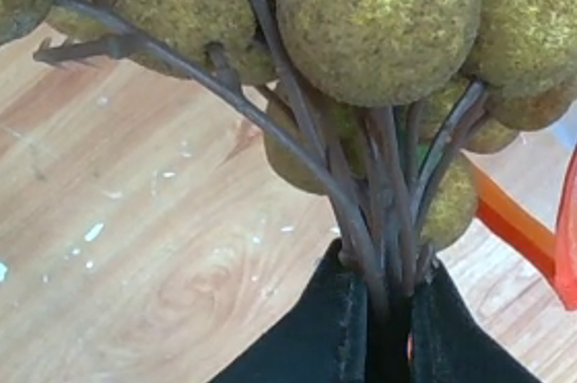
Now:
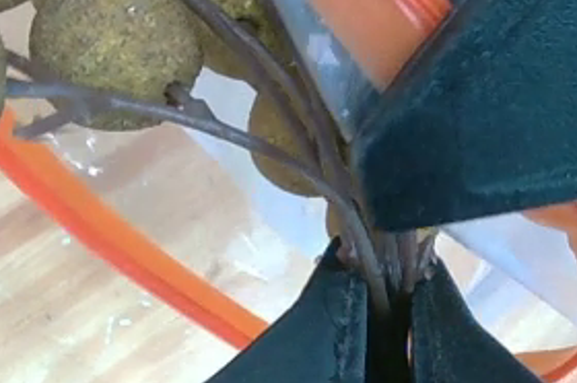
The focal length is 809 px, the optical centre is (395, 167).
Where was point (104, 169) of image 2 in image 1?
hidden
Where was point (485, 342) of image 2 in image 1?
on the gripper
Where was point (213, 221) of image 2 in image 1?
hidden
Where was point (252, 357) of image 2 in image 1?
on the gripper
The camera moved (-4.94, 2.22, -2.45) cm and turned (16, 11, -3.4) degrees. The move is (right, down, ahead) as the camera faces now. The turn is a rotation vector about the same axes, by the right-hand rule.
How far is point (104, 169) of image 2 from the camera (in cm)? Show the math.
In image 1: hidden, so can't triangulate
Depth: about 33.9 cm
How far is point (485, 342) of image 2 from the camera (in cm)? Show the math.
In image 1: it moves with the camera, so can't triangulate
Depth: about 9.9 cm
